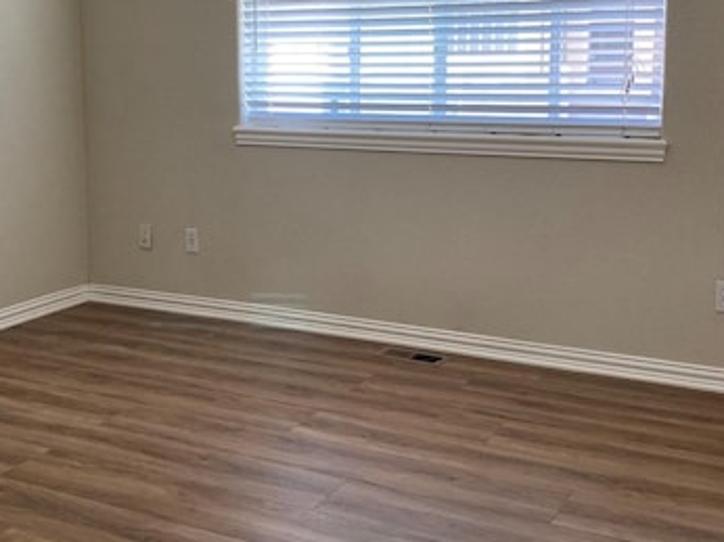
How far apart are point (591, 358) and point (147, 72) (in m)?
2.41

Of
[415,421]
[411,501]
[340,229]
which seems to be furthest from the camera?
[340,229]

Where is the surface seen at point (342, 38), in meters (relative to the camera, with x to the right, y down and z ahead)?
(-0.09, -1.02, 4.13)

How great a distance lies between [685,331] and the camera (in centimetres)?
370

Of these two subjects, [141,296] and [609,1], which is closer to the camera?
[609,1]

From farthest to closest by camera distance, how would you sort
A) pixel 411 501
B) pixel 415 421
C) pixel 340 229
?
1. pixel 340 229
2. pixel 415 421
3. pixel 411 501

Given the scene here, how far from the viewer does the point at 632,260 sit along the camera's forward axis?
373 centimetres

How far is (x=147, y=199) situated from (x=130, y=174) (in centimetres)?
16

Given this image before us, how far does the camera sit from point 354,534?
2.53 meters

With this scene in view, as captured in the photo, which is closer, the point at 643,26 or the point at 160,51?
the point at 643,26

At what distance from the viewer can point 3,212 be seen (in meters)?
4.28

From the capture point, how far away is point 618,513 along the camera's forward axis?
8.79ft

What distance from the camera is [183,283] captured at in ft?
15.2

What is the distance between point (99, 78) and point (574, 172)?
237cm

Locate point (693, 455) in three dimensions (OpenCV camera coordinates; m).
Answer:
(1.01, 0.56, 3.08)

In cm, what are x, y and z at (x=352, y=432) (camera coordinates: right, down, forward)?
(-4, 53, 321)

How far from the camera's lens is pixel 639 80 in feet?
11.9

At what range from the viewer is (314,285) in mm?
4343

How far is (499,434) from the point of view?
10.5ft

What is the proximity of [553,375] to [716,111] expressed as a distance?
1154mm

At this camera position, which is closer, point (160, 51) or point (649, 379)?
point (649, 379)

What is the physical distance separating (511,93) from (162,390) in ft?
5.93

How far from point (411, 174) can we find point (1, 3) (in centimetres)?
201
